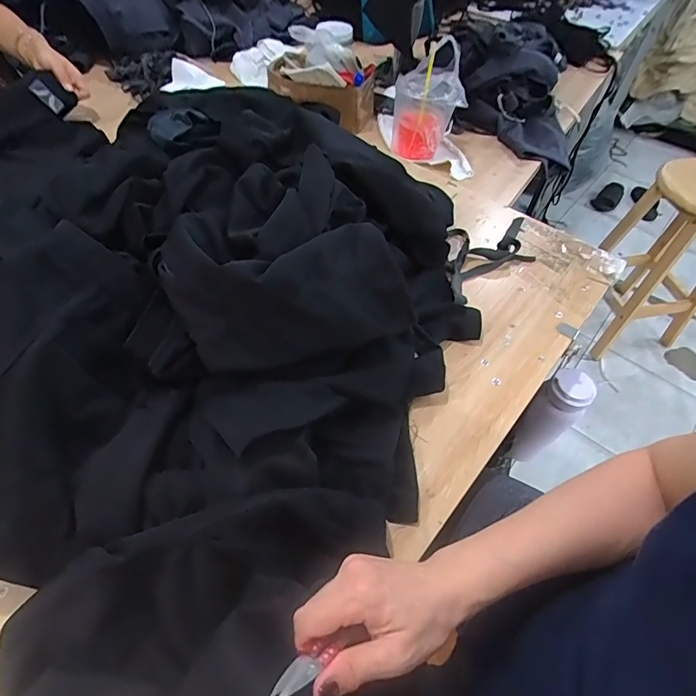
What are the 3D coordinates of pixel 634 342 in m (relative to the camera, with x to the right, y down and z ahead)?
(1.042, -0.020, 1.599)

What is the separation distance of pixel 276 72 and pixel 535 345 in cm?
80.7

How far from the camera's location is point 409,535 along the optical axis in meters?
0.458

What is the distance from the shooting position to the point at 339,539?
415 millimetres

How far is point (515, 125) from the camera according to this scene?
3.248 ft

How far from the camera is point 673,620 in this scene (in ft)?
0.706

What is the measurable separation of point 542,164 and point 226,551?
978 mm

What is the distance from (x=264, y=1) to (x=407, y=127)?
2.295ft

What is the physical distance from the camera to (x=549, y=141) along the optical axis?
3.285 ft

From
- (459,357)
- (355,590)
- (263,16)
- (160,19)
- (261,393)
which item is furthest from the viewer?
(263,16)

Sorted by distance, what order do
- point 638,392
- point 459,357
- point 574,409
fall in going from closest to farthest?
1. point 459,357
2. point 574,409
3. point 638,392

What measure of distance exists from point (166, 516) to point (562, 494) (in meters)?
0.331

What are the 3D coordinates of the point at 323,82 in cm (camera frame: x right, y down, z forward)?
(-5.2, -55.5, 92.0)

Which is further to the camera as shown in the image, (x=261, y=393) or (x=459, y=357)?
(x=459, y=357)

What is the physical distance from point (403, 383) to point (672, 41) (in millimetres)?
2128

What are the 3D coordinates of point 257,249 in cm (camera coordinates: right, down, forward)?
(-8.6, -9.3, 41.9)

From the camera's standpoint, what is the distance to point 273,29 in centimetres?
119.0

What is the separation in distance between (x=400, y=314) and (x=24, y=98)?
3.181ft

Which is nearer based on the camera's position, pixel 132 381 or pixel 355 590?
pixel 355 590

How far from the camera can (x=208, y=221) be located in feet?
1.428

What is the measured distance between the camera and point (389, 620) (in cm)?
28.1

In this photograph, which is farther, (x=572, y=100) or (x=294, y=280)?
(x=572, y=100)

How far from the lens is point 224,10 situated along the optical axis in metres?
1.138
